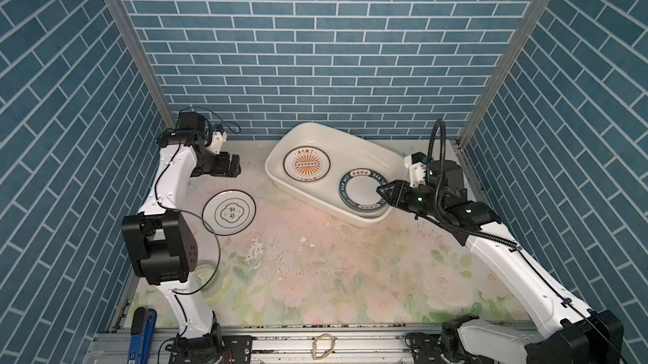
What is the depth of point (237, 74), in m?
1.03
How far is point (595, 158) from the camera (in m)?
0.69
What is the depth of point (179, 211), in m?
0.50
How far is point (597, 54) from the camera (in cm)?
68.6
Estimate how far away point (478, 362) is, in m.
0.73
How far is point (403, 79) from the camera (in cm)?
104.8
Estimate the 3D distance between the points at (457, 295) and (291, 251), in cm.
50.2
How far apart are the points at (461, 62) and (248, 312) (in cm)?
104.0
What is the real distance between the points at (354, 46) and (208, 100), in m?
0.57
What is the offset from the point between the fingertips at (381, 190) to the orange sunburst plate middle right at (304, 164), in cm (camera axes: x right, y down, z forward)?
-21.4, -7.5, 34.1
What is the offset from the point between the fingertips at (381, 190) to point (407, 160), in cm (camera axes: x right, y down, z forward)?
5.4, -8.1, -5.2
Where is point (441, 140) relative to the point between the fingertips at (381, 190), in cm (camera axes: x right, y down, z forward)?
6.4, -11.5, -22.3
